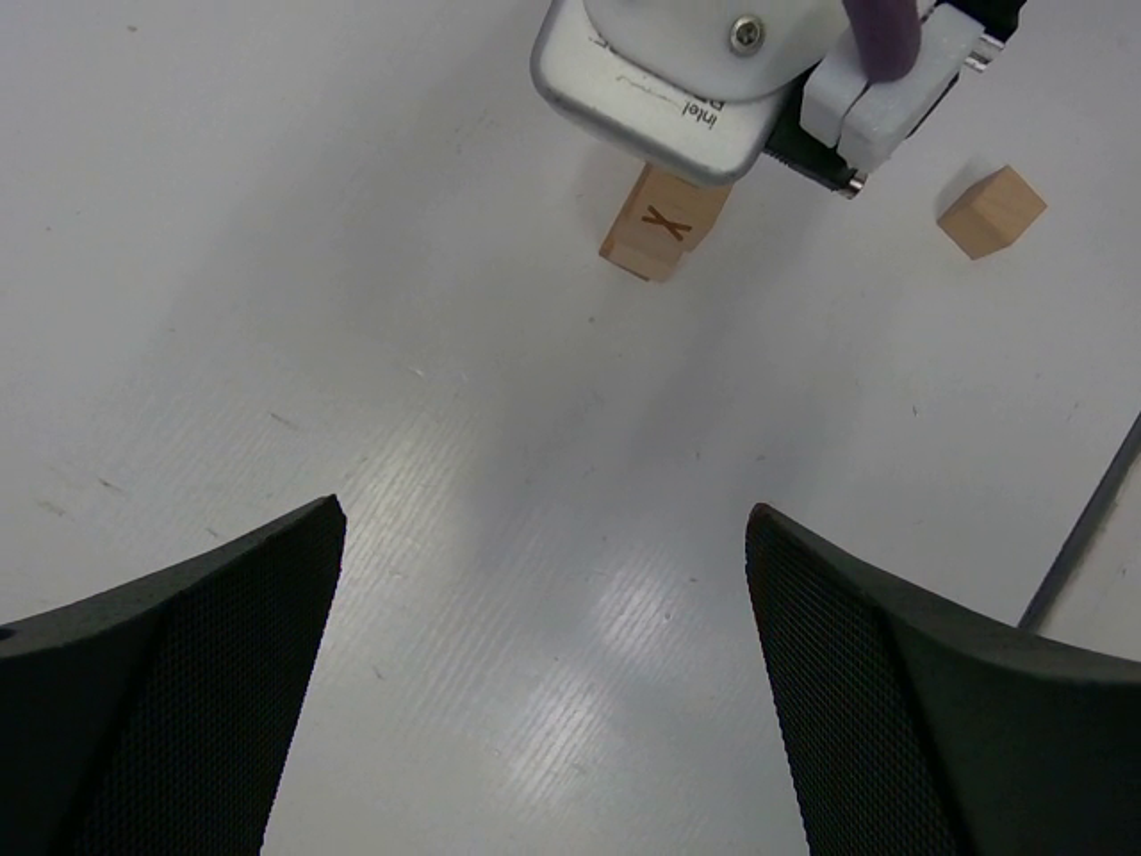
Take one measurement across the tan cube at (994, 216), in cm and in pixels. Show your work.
Real size ~ 3.5 cm
Opposite edges: (968, 190), (1017, 239)
Apparent size = sqrt((1017 - 968)**2 + (239 - 190)**2) = 69 px
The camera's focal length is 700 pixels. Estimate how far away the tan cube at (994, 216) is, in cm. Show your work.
Depth = focal length * real size / apparent size = 700 * 3.5 / 69 = 35.5 cm
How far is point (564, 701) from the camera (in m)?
0.349
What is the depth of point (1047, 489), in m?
0.374
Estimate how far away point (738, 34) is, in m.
0.104
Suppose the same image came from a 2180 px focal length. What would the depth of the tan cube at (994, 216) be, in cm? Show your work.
Depth = focal length * real size / apparent size = 2180 * 3.5 / 69 = 110.6 cm
